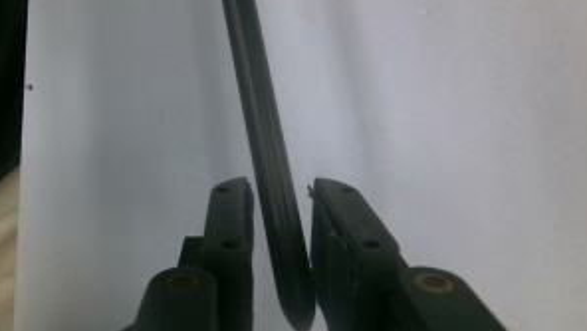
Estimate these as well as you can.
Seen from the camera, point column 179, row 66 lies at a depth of 148 millimetres.
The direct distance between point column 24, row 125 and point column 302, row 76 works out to 98 millimetres.
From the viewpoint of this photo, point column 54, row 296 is 136 millimetres away.
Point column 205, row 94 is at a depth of 147 millimetres.
